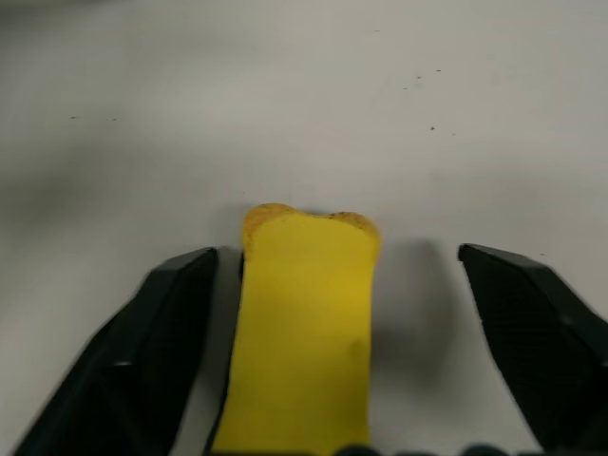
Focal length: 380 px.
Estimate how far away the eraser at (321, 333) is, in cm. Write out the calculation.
Physical span ≈ 3.2 cm
Endpoints: (236, 329), (371, 336)
Span in the image = sqrt((371 - 236)^2 + (336 - 329)^2) = 135 px
Depth = focal length * physical span / span in the image = 380 * 3.2 / 135 = 9.0 cm
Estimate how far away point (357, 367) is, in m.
0.08
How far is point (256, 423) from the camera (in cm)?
7.2
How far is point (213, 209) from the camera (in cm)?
11.1
